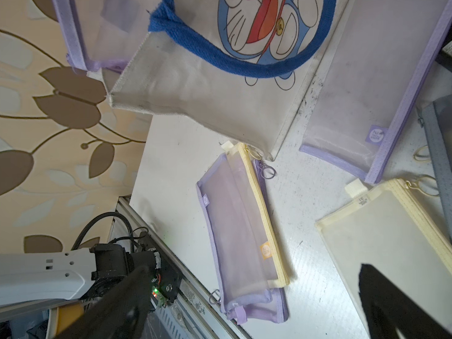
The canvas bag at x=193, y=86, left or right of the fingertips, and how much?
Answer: That's 6.2 centimetres to the left.
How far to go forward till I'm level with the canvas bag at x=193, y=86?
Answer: I'd say 16.4 centimetres.
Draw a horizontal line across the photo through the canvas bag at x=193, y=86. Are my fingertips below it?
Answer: Yes.
